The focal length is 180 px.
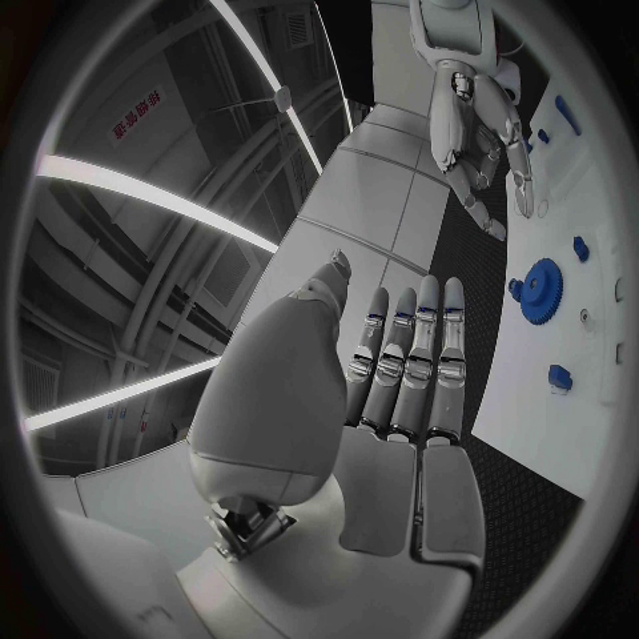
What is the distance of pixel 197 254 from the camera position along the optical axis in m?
2.106

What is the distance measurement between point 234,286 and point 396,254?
276.7 cm

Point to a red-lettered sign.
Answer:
[137, 116]

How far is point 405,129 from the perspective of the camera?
5.911 ft

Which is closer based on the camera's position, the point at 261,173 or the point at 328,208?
the point at 328,208

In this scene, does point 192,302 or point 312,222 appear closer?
point 312,222

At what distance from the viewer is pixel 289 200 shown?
11.264 ft

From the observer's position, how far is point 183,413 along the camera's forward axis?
9.026 ft

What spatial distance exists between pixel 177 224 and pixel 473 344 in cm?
246.8

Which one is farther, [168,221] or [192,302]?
[192,302]

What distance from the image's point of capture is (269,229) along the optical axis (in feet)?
10.906

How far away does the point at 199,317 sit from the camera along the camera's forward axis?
2459mm

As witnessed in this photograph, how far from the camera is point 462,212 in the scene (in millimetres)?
390

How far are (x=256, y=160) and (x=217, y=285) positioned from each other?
5.512 feet

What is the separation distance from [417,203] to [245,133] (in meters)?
2.599

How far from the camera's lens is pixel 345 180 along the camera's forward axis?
5.022ft

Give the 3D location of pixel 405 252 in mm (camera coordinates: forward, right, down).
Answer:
(1243, 625, -416)

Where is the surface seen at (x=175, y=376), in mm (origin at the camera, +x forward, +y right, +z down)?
(1501, -1541, 459)
